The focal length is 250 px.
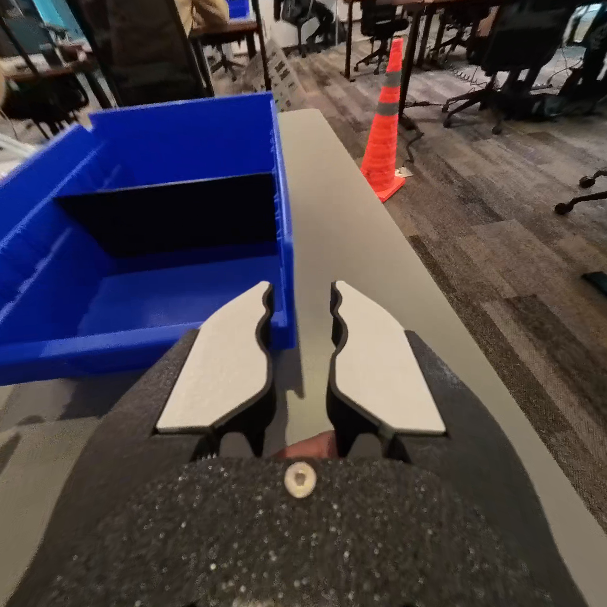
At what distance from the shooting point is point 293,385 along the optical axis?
0.184 metres

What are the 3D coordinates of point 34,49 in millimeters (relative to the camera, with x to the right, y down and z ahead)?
(-2118, -2001, 2006)

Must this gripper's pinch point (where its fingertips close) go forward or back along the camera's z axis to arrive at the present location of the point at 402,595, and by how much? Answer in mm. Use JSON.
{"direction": "back", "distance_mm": 106}

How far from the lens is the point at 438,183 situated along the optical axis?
169.6 centimetres

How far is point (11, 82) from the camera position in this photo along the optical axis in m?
1.773

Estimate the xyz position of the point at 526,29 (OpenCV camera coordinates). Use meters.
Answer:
(1.513, -1.861, 1.730)

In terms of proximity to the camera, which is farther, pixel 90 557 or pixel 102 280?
pixel 102 280

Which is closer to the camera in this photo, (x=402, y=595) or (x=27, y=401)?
(x=402, y=595)

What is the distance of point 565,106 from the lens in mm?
2190

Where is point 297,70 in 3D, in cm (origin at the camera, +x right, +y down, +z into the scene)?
(-10.1, -361.9, 395.3)

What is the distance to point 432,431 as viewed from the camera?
2.43 inches

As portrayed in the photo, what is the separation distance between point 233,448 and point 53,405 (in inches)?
8.46

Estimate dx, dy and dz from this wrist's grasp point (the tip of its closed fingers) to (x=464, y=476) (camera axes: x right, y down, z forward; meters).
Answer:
(0.034, 0.046, -0.090)

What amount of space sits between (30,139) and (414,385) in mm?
4546

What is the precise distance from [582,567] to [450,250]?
1387 mm

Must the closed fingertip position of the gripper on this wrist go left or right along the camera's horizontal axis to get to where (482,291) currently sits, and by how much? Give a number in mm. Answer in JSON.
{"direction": "right", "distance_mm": 794}

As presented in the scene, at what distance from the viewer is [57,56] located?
157.8cm

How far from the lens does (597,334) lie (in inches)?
37.97

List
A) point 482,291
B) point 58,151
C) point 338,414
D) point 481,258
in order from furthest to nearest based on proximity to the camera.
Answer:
point 481,258 > point 482,291 > point 58,151 > point 338,414

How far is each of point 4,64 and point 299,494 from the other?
122.65 inches

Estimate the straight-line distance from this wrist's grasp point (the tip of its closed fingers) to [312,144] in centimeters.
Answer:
40.2

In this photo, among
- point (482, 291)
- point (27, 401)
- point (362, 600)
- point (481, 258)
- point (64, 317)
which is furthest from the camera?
point (481, 258)

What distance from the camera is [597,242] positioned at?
125.7cm

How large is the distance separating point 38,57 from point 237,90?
2.240 m

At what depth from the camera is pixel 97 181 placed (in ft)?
0.901

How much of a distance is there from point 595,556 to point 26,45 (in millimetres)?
3654

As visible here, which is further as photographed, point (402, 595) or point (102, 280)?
point (102, 280)
